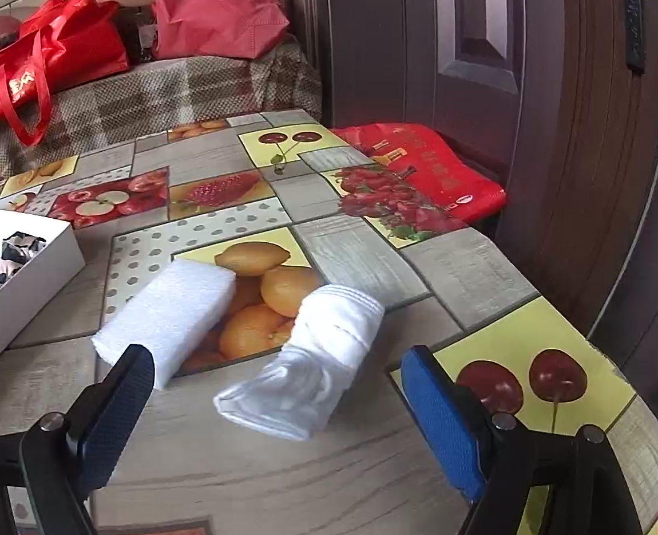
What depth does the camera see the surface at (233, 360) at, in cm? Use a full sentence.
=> The surface at (233, 360) has a depth from the camera of 18.6 cm.
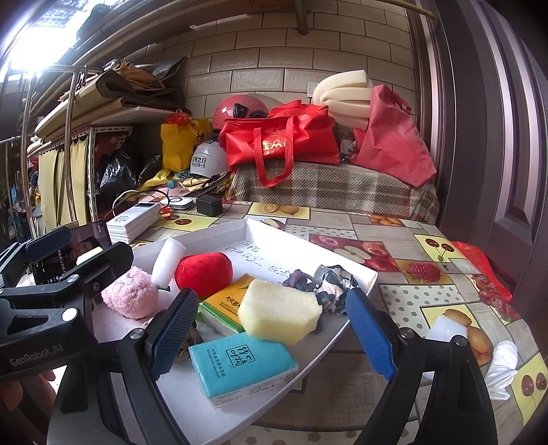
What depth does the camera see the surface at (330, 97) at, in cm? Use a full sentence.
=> The surface at (330, 97) has a depth from the camera of 62.5 cm.
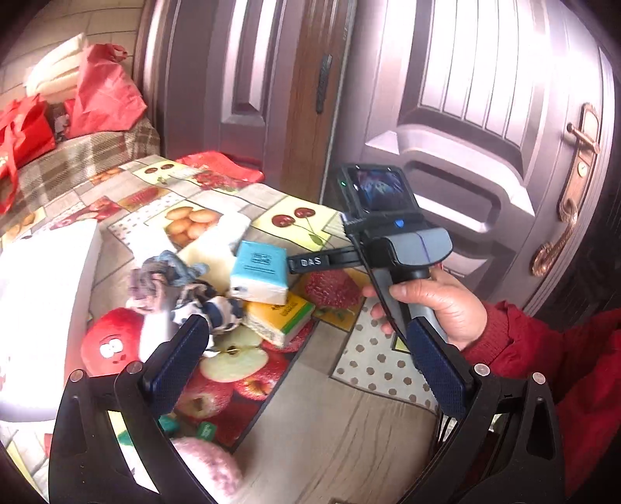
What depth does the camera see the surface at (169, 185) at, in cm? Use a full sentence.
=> The surface at (169, 185) has a depth from the camera of 47.4 cm.
